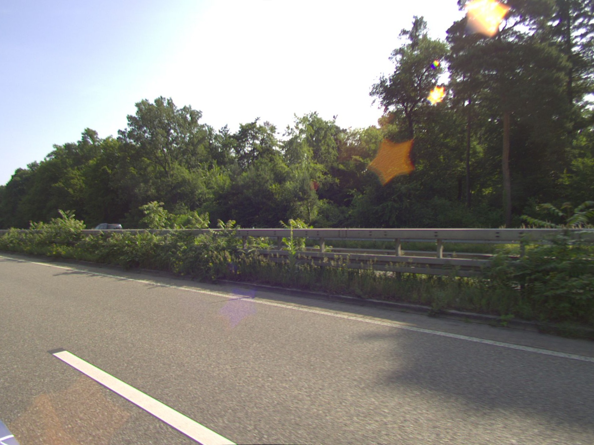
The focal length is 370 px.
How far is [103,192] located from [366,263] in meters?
70.9

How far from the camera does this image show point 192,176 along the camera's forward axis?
59337 millimetres

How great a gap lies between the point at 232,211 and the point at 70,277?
33441mm

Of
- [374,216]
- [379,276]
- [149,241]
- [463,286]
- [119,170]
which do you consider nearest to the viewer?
[463,286]

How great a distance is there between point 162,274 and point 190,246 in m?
1.15

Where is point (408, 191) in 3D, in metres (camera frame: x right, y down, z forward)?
(9.31, -2.50, 31.85)

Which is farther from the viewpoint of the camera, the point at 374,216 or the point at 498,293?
the point at 374,216

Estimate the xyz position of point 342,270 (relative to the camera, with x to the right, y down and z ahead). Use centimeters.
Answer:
(99, 101, 815)

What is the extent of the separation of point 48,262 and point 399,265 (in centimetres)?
1639

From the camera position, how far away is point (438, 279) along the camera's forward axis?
6871mm

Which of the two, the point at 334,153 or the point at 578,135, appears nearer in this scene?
the point at 578,135

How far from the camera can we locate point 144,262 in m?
11.7

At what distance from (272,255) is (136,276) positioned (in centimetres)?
479

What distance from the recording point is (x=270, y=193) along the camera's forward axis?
135 ft

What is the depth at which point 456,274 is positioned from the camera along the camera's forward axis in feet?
21.7

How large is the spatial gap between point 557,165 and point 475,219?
10.9 metres

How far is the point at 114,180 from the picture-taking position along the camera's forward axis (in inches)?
2311

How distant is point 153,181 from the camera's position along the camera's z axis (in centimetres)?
5951

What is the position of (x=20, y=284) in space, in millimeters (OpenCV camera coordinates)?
(-7364, 1628, 9376)

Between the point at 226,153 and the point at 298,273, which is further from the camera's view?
the point at 226,153

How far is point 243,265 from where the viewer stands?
9.46m

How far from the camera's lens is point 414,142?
3548 centimetres

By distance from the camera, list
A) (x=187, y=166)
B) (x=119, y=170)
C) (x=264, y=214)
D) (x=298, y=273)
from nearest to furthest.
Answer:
1. (x=298, y=273)
2. (x=264, y=214)
3. (x=119, y=170)
4. (x=187, y=166)
